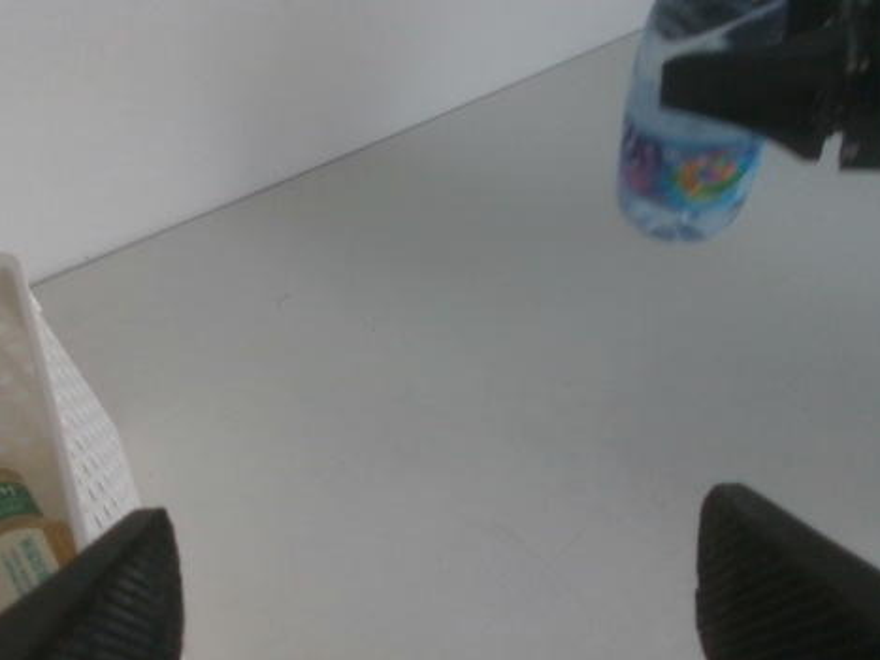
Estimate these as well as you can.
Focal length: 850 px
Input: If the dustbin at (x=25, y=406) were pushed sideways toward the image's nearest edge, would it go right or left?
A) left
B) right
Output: A
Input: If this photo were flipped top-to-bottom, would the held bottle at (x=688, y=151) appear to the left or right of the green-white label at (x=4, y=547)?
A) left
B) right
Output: B
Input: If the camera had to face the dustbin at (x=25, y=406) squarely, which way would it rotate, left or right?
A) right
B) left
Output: B
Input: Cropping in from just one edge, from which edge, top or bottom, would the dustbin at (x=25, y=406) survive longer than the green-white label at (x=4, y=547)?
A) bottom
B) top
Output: A
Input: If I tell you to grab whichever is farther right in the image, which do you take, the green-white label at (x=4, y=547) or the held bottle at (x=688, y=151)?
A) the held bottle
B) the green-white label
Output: A
